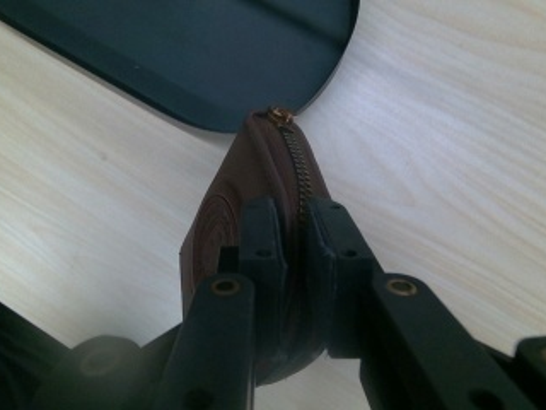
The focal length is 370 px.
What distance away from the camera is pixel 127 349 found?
59mm

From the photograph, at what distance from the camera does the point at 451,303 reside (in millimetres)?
267

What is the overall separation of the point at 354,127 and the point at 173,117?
0.123m

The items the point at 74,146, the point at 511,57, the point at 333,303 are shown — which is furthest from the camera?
the point at 74,146

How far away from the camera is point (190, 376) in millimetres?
52

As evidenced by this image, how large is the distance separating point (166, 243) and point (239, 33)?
0.513 feet

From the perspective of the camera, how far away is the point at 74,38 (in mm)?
256

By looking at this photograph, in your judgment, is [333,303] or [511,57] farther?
[511,57]

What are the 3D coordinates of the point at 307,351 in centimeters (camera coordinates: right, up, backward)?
(1.1, -4.6, -11.7)

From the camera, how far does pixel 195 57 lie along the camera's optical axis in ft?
0.821

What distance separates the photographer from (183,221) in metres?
0.269

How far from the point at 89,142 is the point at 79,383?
0.250 metres

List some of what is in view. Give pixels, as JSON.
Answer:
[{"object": "pouch", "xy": [238, 209]}]

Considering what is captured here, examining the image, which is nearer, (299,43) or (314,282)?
(314,282)

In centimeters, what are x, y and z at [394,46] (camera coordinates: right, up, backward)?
(7.9, 10.2, -24.2)

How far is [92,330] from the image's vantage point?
28.8 centimetres

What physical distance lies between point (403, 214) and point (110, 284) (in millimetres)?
224

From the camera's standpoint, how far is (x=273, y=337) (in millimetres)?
84
